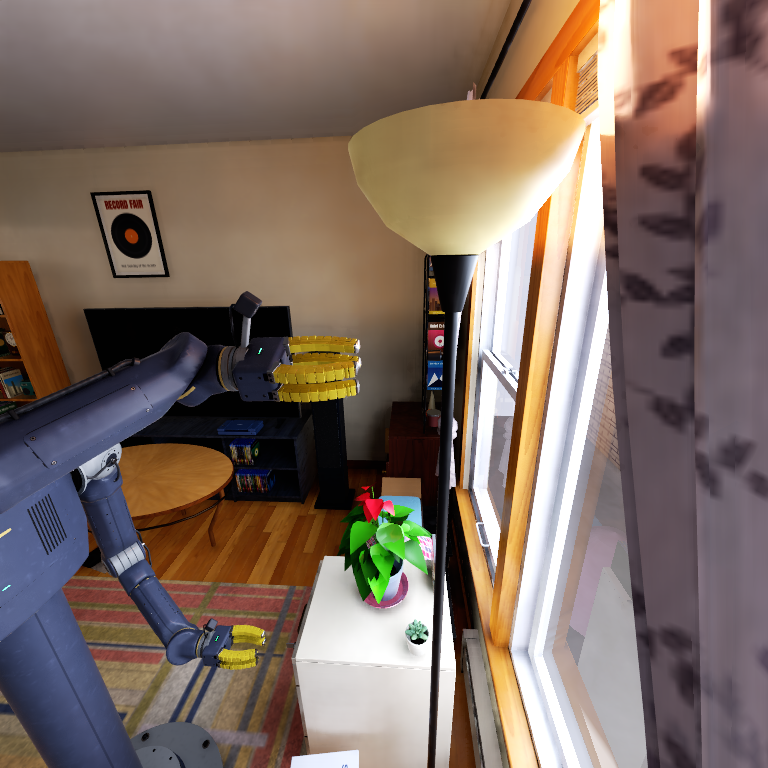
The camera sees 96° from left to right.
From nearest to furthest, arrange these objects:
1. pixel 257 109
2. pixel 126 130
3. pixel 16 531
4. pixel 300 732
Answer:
pixel 16 531
pixel 300 732
pixel 257 109
pixel 126 130

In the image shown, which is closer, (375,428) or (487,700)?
(487,700)

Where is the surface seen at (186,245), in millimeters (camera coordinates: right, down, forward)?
(-1452, -1018, 2535)

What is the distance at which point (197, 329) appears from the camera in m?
2.36

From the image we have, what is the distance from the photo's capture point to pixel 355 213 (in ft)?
7.82

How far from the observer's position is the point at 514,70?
3.442 ft

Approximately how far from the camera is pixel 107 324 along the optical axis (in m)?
2.39

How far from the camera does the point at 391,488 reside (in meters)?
2.12

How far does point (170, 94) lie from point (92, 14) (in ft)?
1.87

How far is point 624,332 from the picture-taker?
0.921ft

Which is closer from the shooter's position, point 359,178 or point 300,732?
point 359,178

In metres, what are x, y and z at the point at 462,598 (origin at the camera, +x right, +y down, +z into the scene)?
(0.428, 1.171, 1.881)

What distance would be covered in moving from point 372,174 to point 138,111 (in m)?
2.30

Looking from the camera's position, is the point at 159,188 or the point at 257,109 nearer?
the point at 257,109

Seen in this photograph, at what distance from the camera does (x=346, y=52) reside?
1342 millimetres

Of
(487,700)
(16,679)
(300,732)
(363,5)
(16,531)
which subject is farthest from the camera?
(300,732)

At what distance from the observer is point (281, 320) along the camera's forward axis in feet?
7.53

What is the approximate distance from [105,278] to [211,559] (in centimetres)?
224.7

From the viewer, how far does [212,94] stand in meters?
1.65

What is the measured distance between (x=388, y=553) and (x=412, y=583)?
10.48 inches

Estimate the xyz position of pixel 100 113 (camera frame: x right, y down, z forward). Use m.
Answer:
(-1.505, -1.436, 1.829)

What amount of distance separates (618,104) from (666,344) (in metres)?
0.20

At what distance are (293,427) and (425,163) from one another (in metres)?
2.40
